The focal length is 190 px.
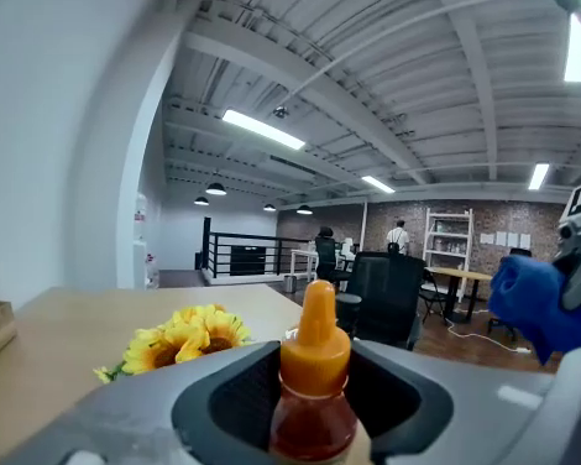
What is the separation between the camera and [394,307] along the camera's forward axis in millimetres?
977

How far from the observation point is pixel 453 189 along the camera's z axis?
3.420m

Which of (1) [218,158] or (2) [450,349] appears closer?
(2) [450,349]

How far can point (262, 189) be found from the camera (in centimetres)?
548.6

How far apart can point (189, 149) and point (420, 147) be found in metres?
5.041

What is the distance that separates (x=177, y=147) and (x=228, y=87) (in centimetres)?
265.7

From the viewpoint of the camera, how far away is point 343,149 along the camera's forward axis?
3600 mm

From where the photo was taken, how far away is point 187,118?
276.3 cm

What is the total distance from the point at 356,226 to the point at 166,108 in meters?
5.318

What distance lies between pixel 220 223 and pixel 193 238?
99.8cm

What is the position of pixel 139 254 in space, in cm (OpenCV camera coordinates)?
(-136.7, 17.3, 144.6)

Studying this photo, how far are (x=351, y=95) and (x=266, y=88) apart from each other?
1124mm

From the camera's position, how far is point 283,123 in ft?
9.828

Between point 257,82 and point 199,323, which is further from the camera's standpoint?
point 257,82

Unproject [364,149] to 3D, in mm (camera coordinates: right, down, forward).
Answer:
(1440, -1691, 3426)

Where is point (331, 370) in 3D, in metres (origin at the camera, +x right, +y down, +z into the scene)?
(0.019, 0.066, 0.075)

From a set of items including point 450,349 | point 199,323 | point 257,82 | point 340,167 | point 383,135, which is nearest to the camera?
point 199,323

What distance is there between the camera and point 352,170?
4577 millimetres

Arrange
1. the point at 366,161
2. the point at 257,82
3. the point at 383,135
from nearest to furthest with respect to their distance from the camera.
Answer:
1. the point at 257,82
2. the point at 383,135
3. the point at 366,161

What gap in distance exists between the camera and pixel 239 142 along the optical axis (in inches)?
133.05

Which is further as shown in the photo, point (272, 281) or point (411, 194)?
point (411, 194)

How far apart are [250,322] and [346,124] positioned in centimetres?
256.5

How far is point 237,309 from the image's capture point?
0.621m
